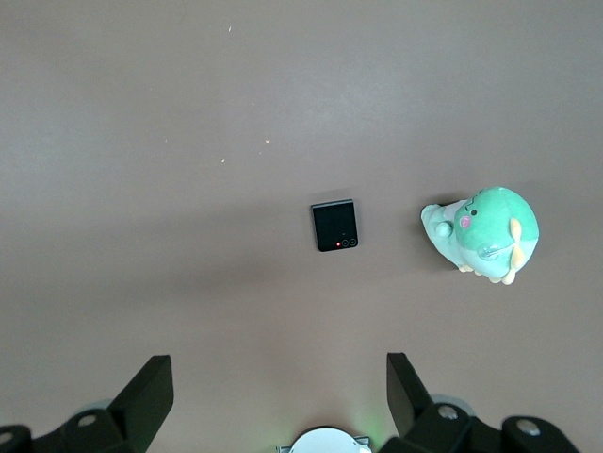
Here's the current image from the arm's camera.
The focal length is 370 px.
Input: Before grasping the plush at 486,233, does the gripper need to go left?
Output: no
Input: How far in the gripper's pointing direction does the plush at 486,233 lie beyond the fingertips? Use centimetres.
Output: about 31.1 centimetres
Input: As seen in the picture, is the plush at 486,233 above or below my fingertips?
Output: above
